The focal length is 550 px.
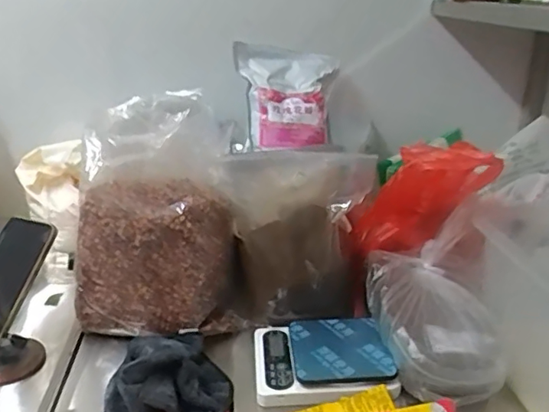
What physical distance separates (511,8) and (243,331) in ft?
1.850

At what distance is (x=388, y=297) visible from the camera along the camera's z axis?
0.703m

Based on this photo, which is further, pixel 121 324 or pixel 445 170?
pixel 121 324

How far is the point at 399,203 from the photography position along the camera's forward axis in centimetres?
81.0

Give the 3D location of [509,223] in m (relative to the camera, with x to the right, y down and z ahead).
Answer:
(0.319, 0.024, 0.745)

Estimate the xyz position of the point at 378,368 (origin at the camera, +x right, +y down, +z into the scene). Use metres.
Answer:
(0.126, 0.197, 0.664)

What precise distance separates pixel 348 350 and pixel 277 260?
150mm

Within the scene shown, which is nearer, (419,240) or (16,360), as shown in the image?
(16,360)

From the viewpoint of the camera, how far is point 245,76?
2.934 feet

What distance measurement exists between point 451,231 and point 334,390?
25.7cm

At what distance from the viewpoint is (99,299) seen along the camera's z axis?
0.745 m

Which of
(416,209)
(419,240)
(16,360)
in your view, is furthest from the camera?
(419,240)

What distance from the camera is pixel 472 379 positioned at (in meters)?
0.620

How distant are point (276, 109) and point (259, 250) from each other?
24.6 centimetres

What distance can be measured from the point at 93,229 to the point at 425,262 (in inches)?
17.76

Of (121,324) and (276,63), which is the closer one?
(121,324)

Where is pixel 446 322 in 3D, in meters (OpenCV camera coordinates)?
(0.215, 0.146, 0.687)

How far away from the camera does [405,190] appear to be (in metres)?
0.761

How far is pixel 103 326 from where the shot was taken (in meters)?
0.755

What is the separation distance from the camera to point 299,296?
0.773m

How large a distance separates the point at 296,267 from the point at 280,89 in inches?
12.45

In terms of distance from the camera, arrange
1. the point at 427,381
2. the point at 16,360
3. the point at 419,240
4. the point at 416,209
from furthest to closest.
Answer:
the point at 419,240 > the point at 416,209 > the point at 16,360 > the point at 427,381

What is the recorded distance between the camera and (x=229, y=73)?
0.920m
